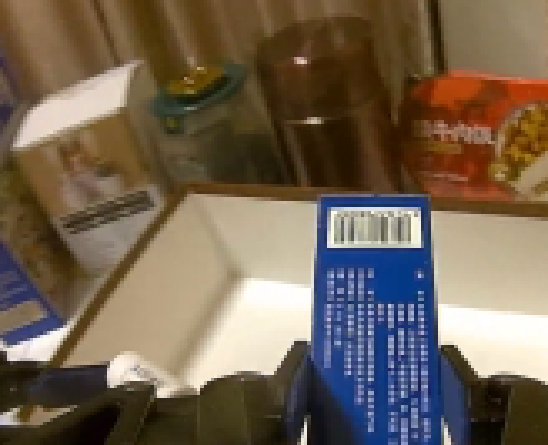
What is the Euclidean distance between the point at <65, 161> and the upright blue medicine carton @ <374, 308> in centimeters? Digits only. 42.3
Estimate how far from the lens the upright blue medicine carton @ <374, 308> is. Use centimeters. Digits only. 13.4
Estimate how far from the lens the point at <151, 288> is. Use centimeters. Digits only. 40.9
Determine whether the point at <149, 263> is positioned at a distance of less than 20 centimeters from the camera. No.
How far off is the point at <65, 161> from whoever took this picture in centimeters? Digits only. 47.5
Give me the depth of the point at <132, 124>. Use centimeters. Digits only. 46.4
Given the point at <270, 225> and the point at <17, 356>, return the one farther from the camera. point at <17, 356>
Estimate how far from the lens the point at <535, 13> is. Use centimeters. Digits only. 50.0
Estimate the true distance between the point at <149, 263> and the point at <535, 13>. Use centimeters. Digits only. 49.2
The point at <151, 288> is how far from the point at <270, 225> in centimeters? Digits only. 11.2
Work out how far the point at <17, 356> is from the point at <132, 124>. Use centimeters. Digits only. 29.0
